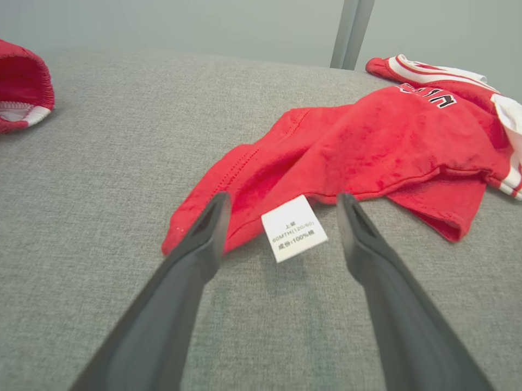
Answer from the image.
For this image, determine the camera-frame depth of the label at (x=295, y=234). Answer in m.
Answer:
That's 0.125 m.
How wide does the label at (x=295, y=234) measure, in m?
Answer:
That'd be about 0.025 m.
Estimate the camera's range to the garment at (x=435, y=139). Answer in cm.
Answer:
It's 19.7 cm away.
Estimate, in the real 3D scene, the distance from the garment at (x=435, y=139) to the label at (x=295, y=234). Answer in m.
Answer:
The distance is about 0.143 m.
